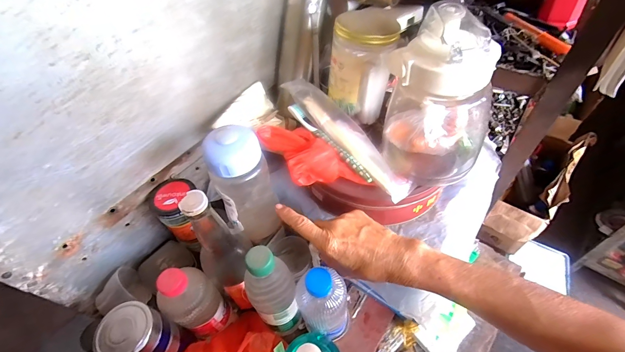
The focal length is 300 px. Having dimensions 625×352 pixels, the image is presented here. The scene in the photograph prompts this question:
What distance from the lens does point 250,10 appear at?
439mm

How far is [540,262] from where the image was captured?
113.4cm

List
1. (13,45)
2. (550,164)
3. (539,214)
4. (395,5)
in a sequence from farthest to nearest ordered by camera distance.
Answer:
1. (550,164)
2. (539,214)
3. (395,5)
4. (13,45)

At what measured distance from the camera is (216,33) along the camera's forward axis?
407 mm

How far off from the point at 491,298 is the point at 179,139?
43.1cm

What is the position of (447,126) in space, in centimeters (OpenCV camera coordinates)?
(17.0, -6.3, 38.3)

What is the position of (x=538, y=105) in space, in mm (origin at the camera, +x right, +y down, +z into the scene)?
(308, -96, 416)

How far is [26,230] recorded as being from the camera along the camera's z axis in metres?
0.337

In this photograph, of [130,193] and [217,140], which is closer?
[217,140]

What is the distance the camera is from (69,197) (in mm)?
362

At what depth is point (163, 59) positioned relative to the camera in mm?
370

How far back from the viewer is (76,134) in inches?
13.18

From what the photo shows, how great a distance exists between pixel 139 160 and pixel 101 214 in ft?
0.274

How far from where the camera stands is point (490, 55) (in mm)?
306

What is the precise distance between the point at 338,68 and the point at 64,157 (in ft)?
1.106

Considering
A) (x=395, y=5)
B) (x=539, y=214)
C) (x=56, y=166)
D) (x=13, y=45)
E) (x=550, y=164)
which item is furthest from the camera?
(x=550, y=164)

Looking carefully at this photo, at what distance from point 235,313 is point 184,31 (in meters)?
0.430

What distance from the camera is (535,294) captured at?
11.02 inches

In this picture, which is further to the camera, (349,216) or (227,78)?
(227,78)

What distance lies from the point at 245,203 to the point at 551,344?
336 mm

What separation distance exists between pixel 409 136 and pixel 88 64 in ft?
1.222

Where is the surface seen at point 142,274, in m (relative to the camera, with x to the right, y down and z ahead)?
(-0.257, 0.150, 0.461)

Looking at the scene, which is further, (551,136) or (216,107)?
(551,136)
